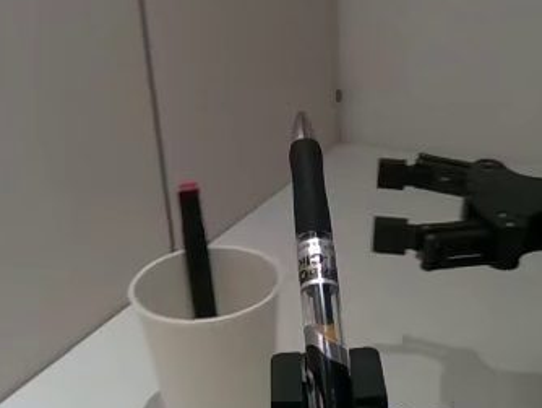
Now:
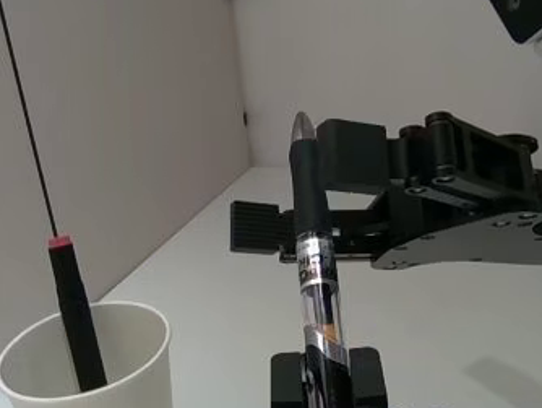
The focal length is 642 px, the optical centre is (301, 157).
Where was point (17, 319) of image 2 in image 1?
[127, 258]
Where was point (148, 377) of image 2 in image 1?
[257, 316]
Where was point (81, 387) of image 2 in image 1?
[197, 315]
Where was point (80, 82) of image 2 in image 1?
[197, 47]
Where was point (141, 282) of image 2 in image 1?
[235, 238]
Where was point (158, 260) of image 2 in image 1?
[250, 221]
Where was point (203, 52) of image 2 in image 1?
[306, 28]
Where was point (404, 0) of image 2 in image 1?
out of view
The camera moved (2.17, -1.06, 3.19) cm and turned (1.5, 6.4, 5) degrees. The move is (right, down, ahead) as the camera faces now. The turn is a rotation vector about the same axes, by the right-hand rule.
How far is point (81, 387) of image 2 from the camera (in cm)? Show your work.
In image 1: (197, 315)
Lens distortion: small
Corrected for the turn = (197, 315) rotated by (-1.5, -6.4, -5) degrees = (136, 349)
Disparity in x = 136 - 81 = 55 px
Pixels from centre = 136 - 301 = -165 px
Depth = (focal length * move right - pixels from centre * move ahead) / disparity = (642 * 2.17 - (-165) * 3.19) / 55 = (1393.14 - (-526.35)) / 55 = 1919.49 / 55 = 34.9 cm
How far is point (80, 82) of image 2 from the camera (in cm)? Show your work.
In image 1: (197, 47)
Lens distortion: small
Corrected for the turn = (197, 47) rotated by (-1.5, -6.4, -5) degrees = (114, 74)
Disparity in x = 114 - 80 = 34 px
Pixels from centre = 114 - 301 = -187 px
Depth = (focal length * move right - pixels from centre * move ahead) / disparity = (642 * 2.17 - (-187) * 3.19) / 34 = (1393.14 - (-596.53)) / 34 = 1989.67 / 34 = 58.5 cm
